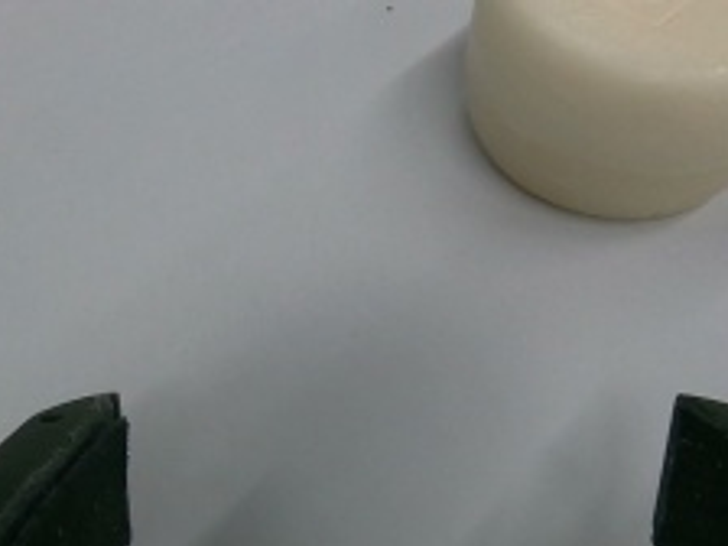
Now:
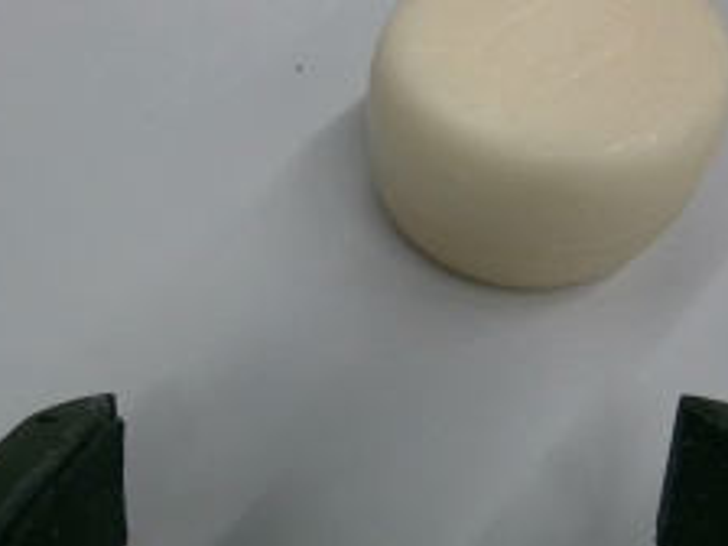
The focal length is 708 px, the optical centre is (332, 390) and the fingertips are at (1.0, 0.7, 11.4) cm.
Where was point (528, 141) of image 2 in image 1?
[639, 60]
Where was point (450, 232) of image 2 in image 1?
[546, 154]
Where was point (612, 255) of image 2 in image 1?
[703, 184]
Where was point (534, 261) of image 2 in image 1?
[627, 186]
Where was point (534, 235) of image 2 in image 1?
[632, 158]
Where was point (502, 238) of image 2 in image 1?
[599, 161]
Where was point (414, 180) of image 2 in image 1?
[518, 100]
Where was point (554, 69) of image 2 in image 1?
out of view
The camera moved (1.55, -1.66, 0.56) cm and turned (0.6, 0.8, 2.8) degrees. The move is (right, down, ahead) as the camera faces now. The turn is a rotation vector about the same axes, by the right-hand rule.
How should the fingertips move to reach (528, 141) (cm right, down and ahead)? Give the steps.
In image 1: (639, 60)
Lens distortion: small
With the camera's turn undone = (639, 60) rotated by (-0.6, -0.8, -2.8) degrees = (610, 57)
Parallax in y = 57 - 141 = -84 px
Pixels from centre = 57 - 390 = -333 px
Depth = (focal length * move down - pixels from centre * move ahead) / parallax = (708 * (-1.66) - (-333) * 0.56) / (-84) = (-1175.28 - (-186.48)) / (-84) = -988.8 / (-84) = 11.8 cm
Right of the camera = (x - centre x) * depth / focal length = (528 - 332) * 11.8 / 708 = 3.3 cm
Down from the camera = (y - centre y) * depth / focal length = (141 - 390) * 11.8 / 708 = -4.2 cm
From the fingertips = (right, down, depth) - fingertips = (3.3, -4.2, 11.8) - (1.0, 0.7, 11.4) = (2.3, -4.9, 0.4) cm
Between the fingers? no
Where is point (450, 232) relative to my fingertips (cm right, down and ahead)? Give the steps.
In image 1: (546, 154)
Lens distortion: small
With the camera's turn undone = (546, 154) rotated by (-0.6, -0.8, -2.8) degrees = (523, 153)
Parallax in y = 153 - 232 = -79 px
Pixels from centre = 153 - 390 = -237 px
Depth = (focal length * move down - pixels from centre * move ahead) / parallax = (708 * (-1.66) - (-237) * 0.56) / (-79) = (-1175.28 - (-132.72)) / (-79) = -1042.56 / (-79) = 13.2 cm
Right of the camera = (x - centre x) * depth / focal length = (450 - 332) * 13.2 / 708 = 2.2 cm
Down from the camera = (y - centre y) * depth / focal length = (232 - 390) * 13.2 / 708 = -2.9 cm
From the fingertips = (right, down, depth) - fingertips = (2.2, -2.9, 13.2) - (1.0, 0.7, 11.4) = (1.2, -3.6, 1.8) cm
Between the fingers? no
